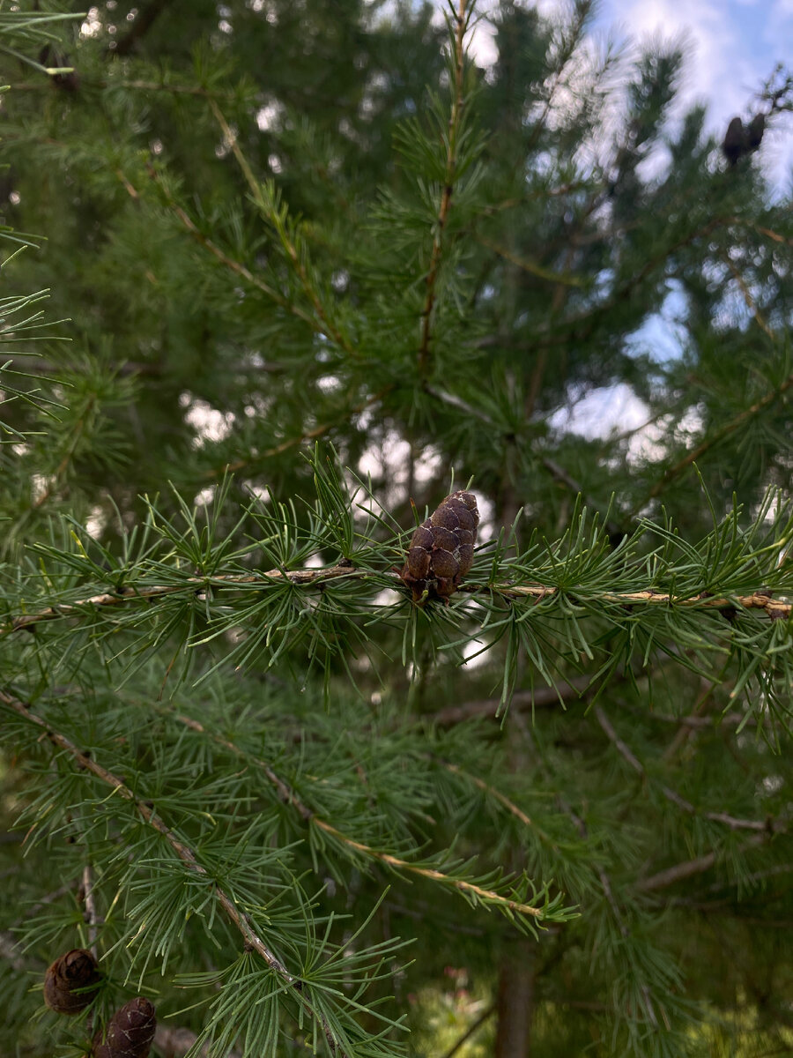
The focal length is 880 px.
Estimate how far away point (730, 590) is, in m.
0.221
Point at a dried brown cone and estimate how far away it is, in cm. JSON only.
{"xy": [442, 548], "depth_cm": 22.3}
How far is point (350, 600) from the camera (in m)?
0.247
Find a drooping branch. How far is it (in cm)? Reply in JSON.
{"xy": [361, 846], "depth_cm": 29.4}
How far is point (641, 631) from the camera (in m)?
0.237
